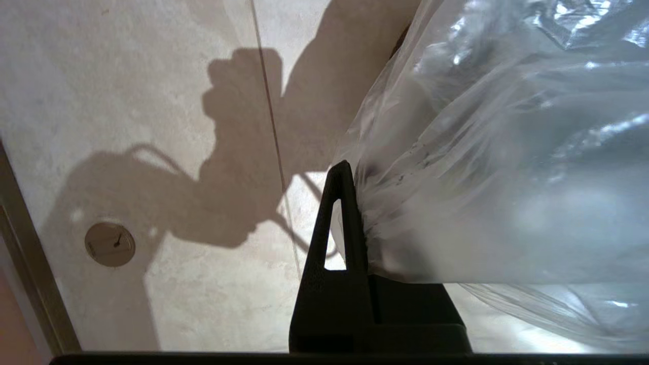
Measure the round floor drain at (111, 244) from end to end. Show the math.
True size ≈ 6.0 cm
Edge pixels: (85, 244), (134, 244)
Size in pixels = 134 - 85 = 49 px
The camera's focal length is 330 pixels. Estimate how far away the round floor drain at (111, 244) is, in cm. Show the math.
Distance = focal length × true size / size in pixels = 330 × 6.0 / 49 = 40.4 cm
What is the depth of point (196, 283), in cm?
42.2
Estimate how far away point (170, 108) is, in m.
0.37
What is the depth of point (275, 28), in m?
0.36
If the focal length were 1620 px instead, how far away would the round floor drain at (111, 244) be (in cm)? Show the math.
Distance = focal length × true size / size in pixels = 1620 × 6.0 / 49 = 198.4 cm
